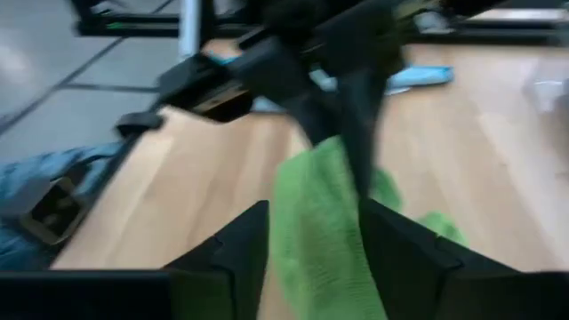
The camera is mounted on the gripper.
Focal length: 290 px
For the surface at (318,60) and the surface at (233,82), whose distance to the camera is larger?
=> The surface at (233,82).
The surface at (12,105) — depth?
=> 179.0 cm.
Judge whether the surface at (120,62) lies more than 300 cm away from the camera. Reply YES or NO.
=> NO.
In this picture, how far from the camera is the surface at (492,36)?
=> 49.8 cm.
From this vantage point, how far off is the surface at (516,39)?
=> 49.9 cm.
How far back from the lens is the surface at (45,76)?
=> 204.2 cm.
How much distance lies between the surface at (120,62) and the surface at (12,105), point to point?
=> 71.8 cm.
